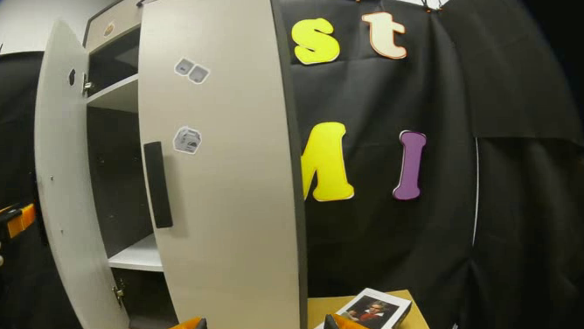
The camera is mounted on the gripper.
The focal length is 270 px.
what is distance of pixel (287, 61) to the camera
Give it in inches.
Approximately 17.1 inches.
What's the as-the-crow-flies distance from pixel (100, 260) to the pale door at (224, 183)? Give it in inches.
Approximately 17.7 inches.
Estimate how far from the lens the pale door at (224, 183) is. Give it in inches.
Approximately 16.4 inches.
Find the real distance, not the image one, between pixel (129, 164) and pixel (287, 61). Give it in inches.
Approximately 23.3 inches.
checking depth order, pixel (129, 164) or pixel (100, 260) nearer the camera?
Pixel (100, 260).
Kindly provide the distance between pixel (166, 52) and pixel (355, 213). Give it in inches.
Approximately 34.0 inches.
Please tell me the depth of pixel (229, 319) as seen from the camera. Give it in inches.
Approximately 16.4 inches.
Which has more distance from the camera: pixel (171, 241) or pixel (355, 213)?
Pixel (355, 213).
